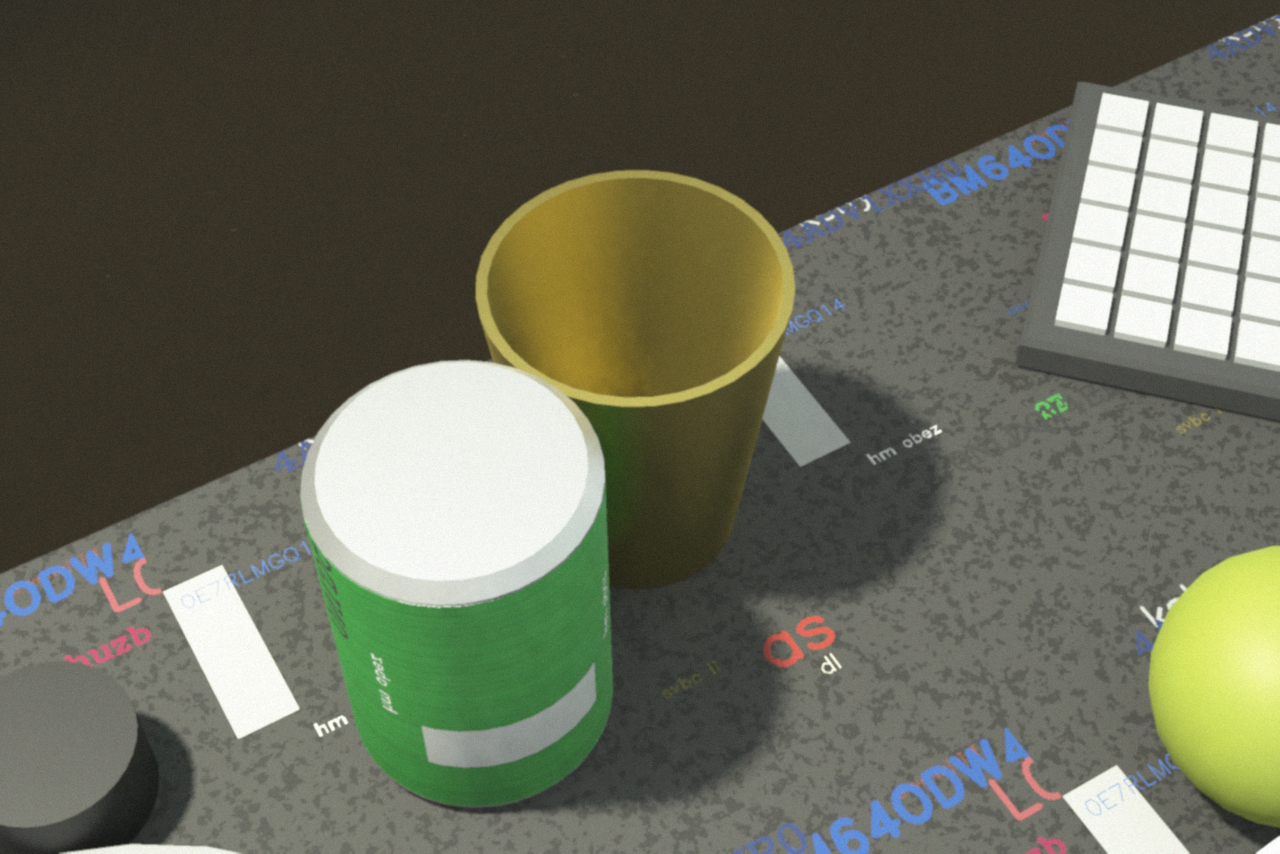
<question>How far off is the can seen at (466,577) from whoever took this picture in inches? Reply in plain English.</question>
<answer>It's roughly 17.4 in from the lens.</answer>
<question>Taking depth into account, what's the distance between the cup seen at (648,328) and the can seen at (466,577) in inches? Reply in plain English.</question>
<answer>Roughly 5.9 in.</answer>
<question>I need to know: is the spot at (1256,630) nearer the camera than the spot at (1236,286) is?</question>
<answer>yep</answer>
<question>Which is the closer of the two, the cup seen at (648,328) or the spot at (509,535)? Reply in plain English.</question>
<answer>Looks like the spot at (509,535).</answer>
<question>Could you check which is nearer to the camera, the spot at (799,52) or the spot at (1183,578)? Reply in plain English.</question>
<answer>The spot at (1183,578).</answer>
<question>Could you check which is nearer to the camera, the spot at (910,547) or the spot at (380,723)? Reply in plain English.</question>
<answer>That's the spot at (380,723).</answer>
